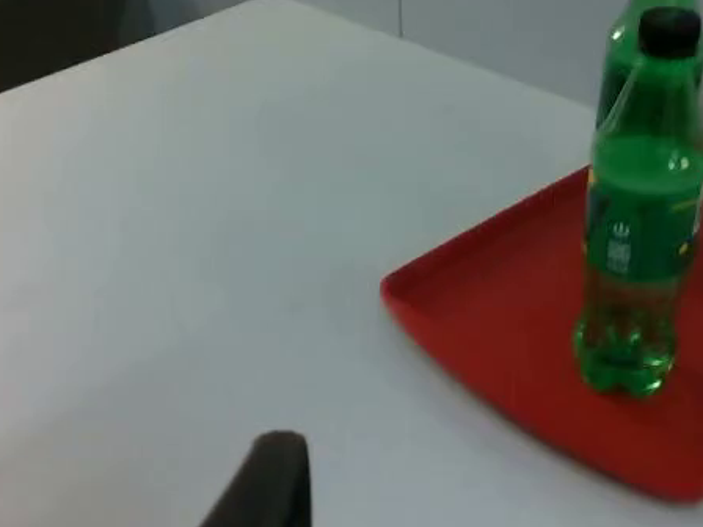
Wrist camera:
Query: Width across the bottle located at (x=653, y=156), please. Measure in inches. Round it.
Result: 2in.
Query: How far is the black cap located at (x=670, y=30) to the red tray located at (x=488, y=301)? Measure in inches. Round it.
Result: 10in.
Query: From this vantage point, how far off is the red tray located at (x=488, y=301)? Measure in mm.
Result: 670mm.
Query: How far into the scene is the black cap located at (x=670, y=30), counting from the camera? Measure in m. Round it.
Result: 0.48m.
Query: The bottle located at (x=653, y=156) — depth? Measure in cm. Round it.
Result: 50cm.
